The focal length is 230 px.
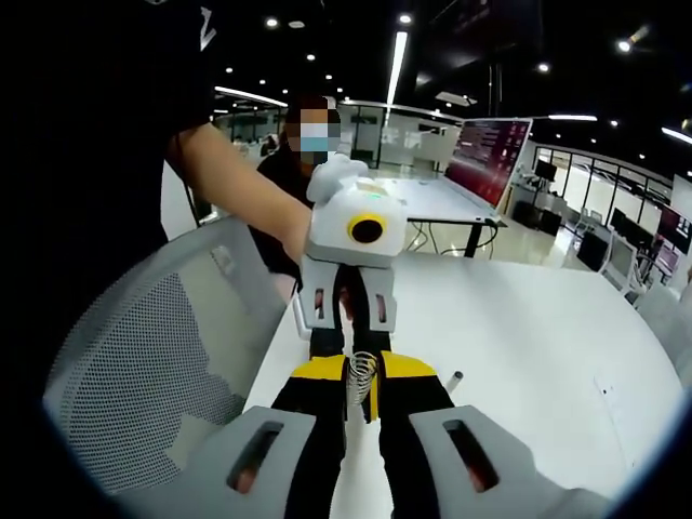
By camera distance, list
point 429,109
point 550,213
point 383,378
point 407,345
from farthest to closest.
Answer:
point 429,109, point 550,213, point 407,345, point 383,378

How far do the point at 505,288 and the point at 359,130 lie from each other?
224.88 inches

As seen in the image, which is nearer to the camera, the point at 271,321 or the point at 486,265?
the point at 271,321

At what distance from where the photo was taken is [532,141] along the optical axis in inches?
161.71

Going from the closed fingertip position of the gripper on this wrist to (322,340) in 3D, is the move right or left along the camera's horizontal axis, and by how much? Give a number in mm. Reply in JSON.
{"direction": "left", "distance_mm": 28}

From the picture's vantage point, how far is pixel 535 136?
156.81 inches

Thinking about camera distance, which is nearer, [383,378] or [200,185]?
[383,378]

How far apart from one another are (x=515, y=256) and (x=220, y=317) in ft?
10.842

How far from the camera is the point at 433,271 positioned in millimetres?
516

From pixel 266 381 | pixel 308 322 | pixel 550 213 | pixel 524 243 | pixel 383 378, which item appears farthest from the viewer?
pixel 550 213

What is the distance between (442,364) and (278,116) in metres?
6.097

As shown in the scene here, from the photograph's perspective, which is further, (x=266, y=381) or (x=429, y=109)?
(x=429, y=109)

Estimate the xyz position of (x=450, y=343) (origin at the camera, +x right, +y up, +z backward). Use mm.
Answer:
(149, -141, -320)

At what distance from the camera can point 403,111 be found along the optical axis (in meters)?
4.791

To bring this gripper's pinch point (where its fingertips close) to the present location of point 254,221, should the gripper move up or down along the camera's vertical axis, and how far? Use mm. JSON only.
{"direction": "up", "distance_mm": 102}

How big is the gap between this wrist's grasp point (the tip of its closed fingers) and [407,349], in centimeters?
20.9

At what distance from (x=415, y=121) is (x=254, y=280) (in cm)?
582.2

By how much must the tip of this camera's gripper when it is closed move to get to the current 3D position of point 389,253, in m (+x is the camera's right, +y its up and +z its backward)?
(0.025, 0.062, -0.067)

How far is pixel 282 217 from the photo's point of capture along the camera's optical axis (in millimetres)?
253

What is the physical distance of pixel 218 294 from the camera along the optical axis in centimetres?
25.1

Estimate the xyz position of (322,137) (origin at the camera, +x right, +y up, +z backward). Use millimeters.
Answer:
(-113, 395, -706)

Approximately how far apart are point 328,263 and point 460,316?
0.300 m

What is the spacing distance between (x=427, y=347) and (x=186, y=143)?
449mm

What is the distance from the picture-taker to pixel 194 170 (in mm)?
230

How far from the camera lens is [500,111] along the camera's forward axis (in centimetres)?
46.2

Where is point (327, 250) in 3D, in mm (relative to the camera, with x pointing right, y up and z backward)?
(-23, 3, -186)

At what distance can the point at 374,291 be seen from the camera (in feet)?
0.651
